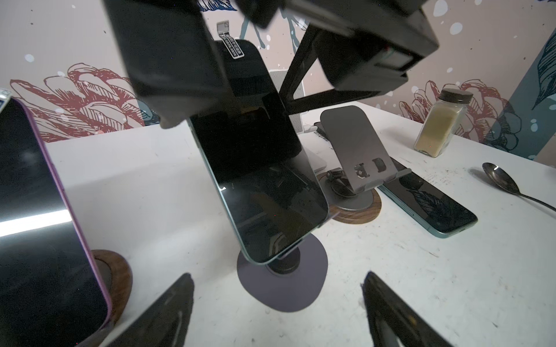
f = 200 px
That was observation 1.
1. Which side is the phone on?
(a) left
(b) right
b
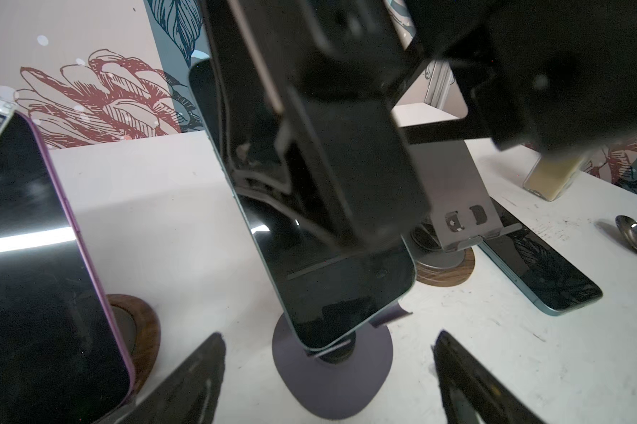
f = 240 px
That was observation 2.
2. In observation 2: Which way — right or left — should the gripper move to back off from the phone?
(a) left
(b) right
a
